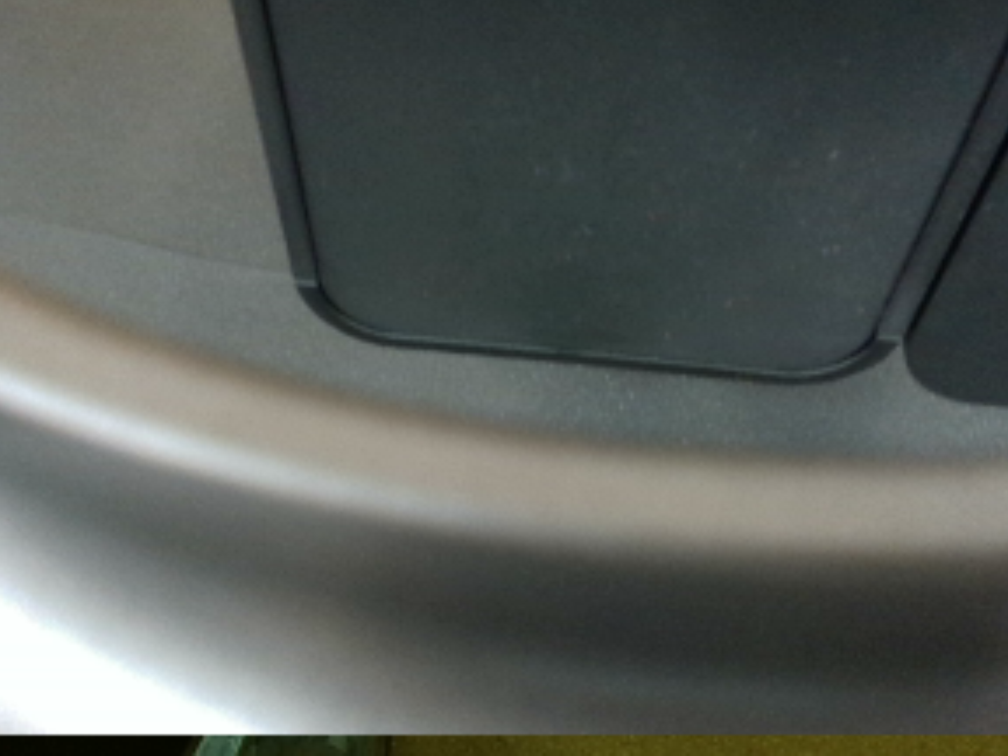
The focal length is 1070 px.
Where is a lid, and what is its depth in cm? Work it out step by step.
Position in the image: (596, 127)
Edges: (295, 145), (957, 145)
Apparent size = 957 - 295 = 662 px
Physical size: about 10.8 cm
Depth = focal length * physical size / apparent size = 1070 * 10.8 / 662 = 17.5 cm
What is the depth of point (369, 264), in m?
0.207
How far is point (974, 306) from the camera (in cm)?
19.9
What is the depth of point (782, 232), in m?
0.189
